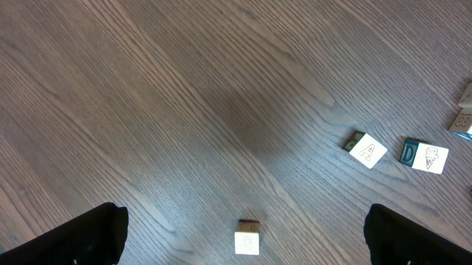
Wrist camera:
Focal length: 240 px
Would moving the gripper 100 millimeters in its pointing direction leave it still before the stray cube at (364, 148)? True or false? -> true
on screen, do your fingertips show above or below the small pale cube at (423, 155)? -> below
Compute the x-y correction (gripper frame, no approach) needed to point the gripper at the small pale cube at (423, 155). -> right by 208 millimeters; down by 67 millimeters
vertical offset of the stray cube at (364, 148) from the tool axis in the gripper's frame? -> down by 63 millimeters
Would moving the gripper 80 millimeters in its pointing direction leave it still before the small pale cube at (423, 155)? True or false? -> true
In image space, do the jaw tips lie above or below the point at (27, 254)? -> above
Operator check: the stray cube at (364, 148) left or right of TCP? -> right
